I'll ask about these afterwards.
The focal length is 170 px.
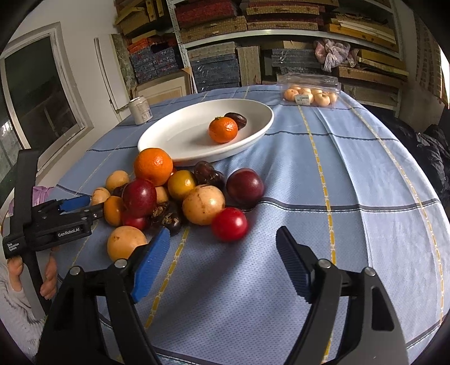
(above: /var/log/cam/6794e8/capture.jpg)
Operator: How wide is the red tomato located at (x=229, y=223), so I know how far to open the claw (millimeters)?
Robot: 32
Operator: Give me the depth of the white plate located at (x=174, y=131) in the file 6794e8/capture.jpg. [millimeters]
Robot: 360
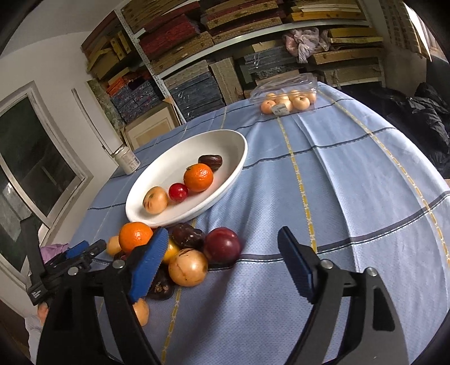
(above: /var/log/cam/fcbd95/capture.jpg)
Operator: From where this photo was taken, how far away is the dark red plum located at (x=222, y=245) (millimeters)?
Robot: 161
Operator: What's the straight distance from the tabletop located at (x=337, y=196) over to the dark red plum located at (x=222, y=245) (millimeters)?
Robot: 143
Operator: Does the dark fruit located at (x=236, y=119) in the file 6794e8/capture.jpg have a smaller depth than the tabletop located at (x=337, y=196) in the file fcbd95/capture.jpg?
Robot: No
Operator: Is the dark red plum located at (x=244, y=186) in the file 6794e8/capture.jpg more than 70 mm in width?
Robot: No
